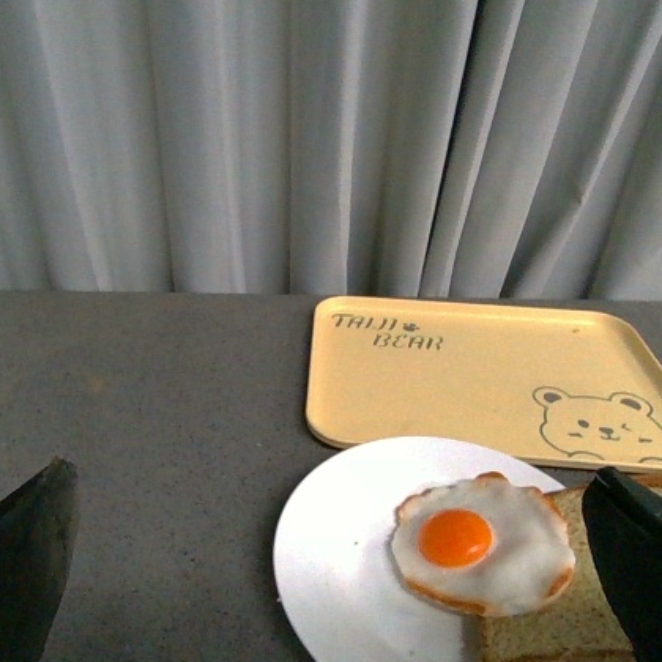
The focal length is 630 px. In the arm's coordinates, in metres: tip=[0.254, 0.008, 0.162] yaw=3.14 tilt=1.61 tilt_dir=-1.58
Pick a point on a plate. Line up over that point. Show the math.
Plate: at (350, 580)
Spot straight below the gripper: below the picture
Offset right in the picture ≈ 0.046 m
Offset up in the picture ≈ 0.186 m
Picture right, in the arm's axes = (cos(yaw), sin(yaw)) = (cos(3.14), sin(3.14)) = (-1.000, 0.002)
Picture up, in the arm's axes = (-sin(yaw), cos(yaw)) = (-0.002, -1.000)
Move = offset right · picture right + offset up · picture up = 0.046 · (-1.000, 0.002) + 0.186 · (-0.002, -1.000) = (-0.046, -0.186) m
Target = tip + move = (0.254, 0.008) + (-0.046, -0.186) = (0.208, -0.178) m
Distance to move = √((-0.046)² + (-0.186)²) = 0.192 m
Lined up before moving (within 0.02 m)? 0.192 ≥ 0.02, so no
